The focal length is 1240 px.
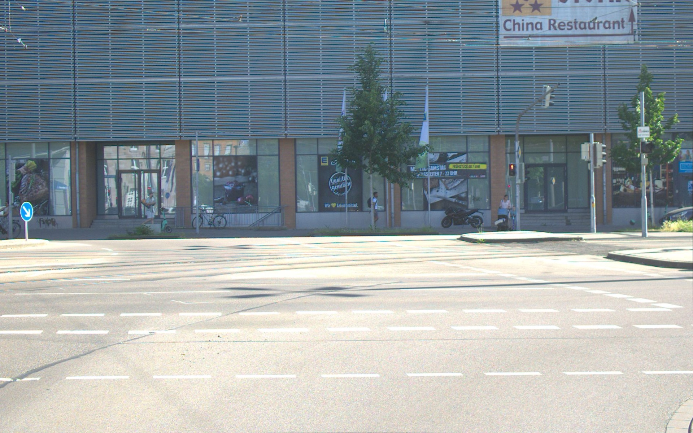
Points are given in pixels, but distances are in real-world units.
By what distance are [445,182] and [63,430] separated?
55.5 meters

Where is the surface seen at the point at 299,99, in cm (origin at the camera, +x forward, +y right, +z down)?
(6256, -225, -566)

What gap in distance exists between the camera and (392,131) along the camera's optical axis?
62387mm

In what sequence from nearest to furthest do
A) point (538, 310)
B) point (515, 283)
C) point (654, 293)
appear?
point (538, 310), point (654, 293), point (515, 283)

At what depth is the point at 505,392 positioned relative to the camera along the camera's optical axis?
9570 millimetres

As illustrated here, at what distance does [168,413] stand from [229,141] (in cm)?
5526

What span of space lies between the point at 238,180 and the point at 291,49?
716cm

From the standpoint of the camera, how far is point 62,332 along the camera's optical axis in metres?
13.1

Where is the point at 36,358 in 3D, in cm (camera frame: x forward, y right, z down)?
(1116, -277, 131)

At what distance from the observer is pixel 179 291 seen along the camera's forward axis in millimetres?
18061

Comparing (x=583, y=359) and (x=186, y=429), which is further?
(x=583, y=359)

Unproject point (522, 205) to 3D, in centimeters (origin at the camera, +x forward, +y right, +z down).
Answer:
(5539, 799, -31)

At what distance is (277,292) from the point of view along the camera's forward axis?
1793 cm

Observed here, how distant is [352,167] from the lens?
199 feet

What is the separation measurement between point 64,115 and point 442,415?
56.9m

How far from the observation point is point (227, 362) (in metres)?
11.0

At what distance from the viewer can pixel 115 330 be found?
13.2 meters

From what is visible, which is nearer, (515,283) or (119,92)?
(515,283)

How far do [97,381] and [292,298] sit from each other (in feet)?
23.5

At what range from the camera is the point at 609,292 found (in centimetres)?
1798

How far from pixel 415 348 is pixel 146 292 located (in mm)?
7067

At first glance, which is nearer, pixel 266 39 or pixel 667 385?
pixel 667 385

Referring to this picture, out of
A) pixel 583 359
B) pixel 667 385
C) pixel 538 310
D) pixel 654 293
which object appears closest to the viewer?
pixel 667 385
